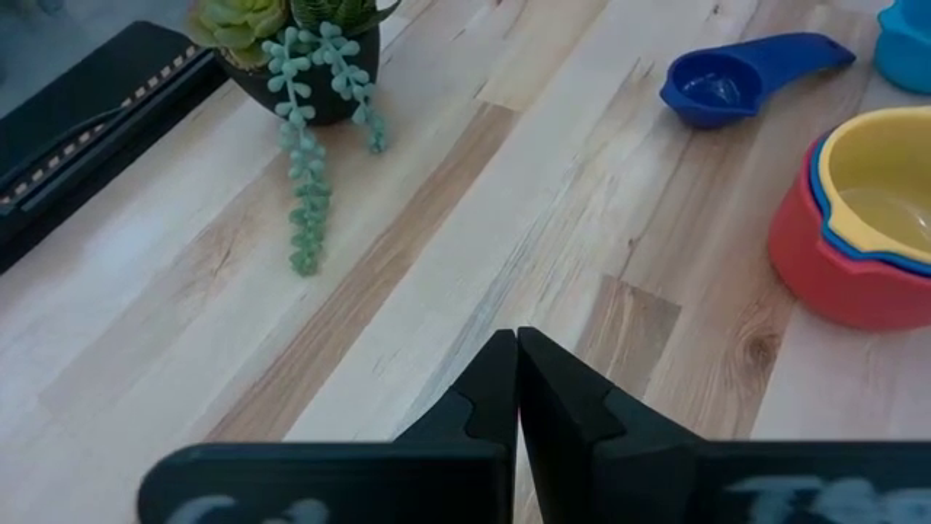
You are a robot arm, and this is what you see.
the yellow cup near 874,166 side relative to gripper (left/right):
Right.
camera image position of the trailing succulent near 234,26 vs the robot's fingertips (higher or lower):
Higher.
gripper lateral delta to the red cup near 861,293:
Right: 0.141 metres.
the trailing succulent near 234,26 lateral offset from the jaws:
Left: 0.144 metres.
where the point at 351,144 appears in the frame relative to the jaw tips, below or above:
Above.
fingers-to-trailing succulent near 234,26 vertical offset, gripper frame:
Up: 0.093 metres.
